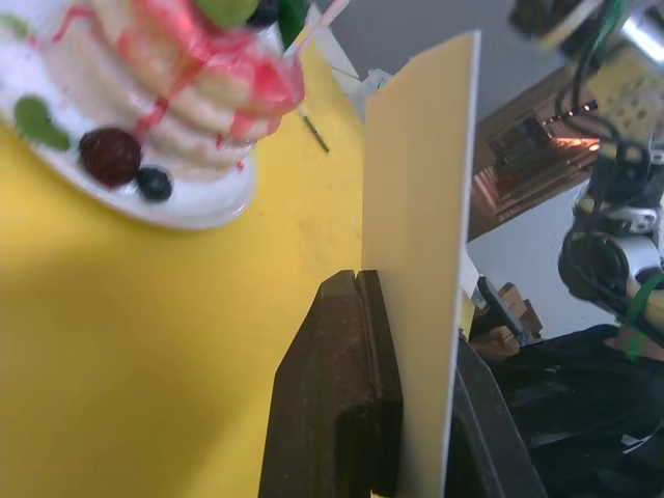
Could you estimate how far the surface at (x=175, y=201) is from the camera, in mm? 151mm
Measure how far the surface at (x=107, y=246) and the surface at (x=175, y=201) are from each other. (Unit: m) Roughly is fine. 0.03m
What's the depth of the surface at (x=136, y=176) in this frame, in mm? 138mm
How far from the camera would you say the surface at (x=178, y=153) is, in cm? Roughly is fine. 15cm
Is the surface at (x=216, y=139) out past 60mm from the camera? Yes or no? yes
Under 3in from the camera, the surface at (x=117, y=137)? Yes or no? no
